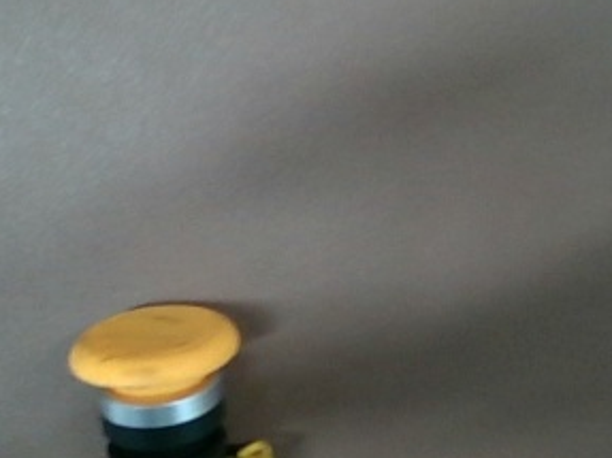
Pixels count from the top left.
<question>The yellow cap seen at [160, 352], length end to end? Measure in millimeters.</question>
<answer>38 millimetres</answer>
